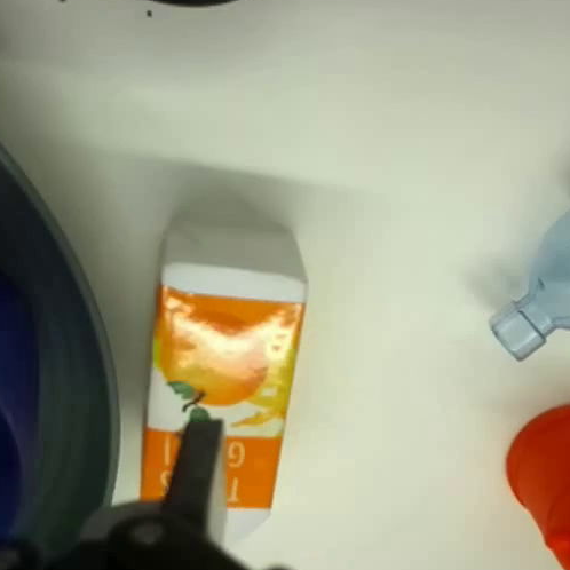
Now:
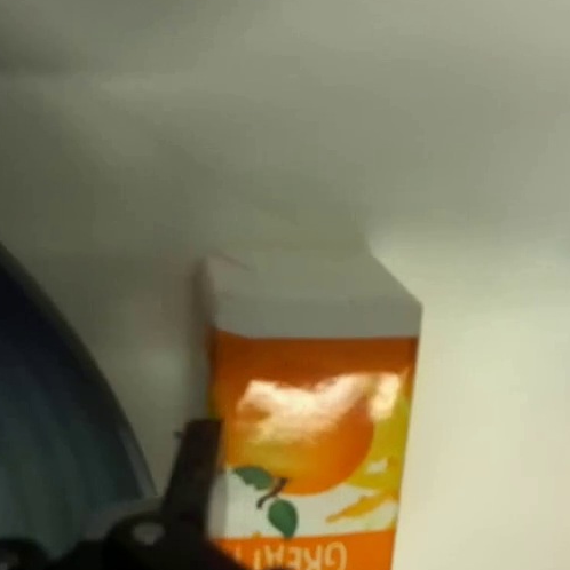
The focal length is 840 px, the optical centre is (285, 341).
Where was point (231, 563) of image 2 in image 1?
on the gripper
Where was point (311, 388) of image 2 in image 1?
[226, 331]
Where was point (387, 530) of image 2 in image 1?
[275, 438]
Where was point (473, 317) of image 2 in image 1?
[375, 304]
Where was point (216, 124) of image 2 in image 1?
[206, 131]
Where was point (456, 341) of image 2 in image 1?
[360, 320]
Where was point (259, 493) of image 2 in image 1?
[184, 401]
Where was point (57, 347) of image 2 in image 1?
[63, 271]
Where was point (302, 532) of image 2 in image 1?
hidden
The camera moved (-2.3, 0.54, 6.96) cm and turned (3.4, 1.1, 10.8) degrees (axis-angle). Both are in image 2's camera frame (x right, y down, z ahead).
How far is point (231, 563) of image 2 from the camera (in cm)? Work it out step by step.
Match in image 1: it moves with the camera, so can't triangulate
Depth ≈ 10.4 cm
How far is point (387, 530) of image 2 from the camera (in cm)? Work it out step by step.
Match in image 1: (275, 438)
Lens distortion: small
Corrected for the turn = (275, 438) rotated by (-3.4, -1.1, -10.8) degrees = (282, 490)
Disparity in x = 282 - 387 = -105 px
Pixels from centre = 282 - 285 = -3 px
Depth = (focal length · move right - pixels from centre · move ahead) / disparity = (840 · (-2.3) - (-3) · 6.96) / (-105) = (-1932 - (-20.88)) / (-105) = -1911.12 / (-105) = 18.2 cm
